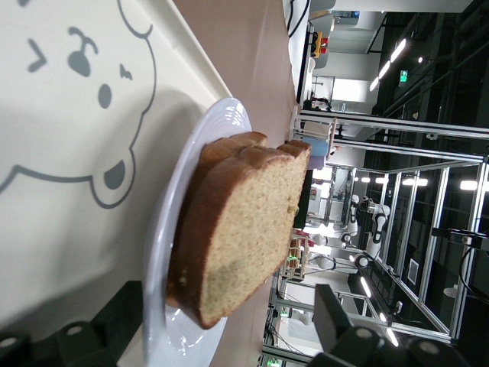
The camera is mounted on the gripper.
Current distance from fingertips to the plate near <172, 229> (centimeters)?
5.3 cm.
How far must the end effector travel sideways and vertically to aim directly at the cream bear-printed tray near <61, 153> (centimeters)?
6.2 cm to the left, 7.9 cm up.
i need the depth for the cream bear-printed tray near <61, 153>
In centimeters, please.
11.5 cm.
